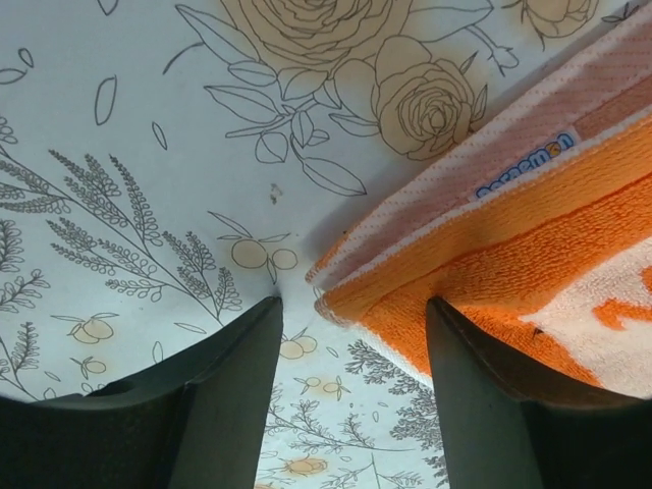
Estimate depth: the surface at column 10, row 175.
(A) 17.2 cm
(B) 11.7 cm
B
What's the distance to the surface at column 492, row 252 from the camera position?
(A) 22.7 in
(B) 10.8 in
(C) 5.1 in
C
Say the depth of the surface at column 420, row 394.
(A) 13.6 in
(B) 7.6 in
B
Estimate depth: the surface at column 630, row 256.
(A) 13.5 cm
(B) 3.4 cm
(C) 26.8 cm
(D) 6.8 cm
A
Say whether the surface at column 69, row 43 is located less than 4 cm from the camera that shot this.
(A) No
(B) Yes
A
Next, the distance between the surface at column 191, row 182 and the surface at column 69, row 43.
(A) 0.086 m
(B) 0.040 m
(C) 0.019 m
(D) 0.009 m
B
